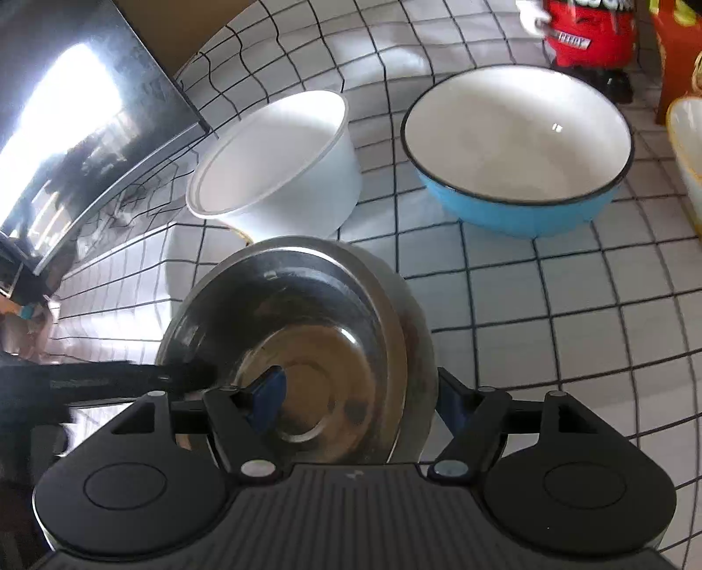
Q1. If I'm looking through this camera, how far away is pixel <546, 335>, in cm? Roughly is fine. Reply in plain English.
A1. Pixel <546, 335> sits 16 centimeters from the camera.

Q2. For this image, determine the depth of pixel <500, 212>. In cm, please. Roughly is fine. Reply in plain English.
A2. From where the picture was taken, pixel <500, 212> is about 14 centimeters away.

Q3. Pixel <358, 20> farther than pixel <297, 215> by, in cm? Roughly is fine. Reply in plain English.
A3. Depth-wise, pixel <358, 20> exceeds pixel <297, 215> by 4 centimeters.

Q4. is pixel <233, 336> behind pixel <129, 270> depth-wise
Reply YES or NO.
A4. NO

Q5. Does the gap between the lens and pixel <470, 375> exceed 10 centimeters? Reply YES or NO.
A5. YES

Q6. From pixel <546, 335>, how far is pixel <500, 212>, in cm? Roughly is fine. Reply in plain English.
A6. The segment joining pixel <546, 335> and pixel <500, 212> has a length of 8 centimeters.

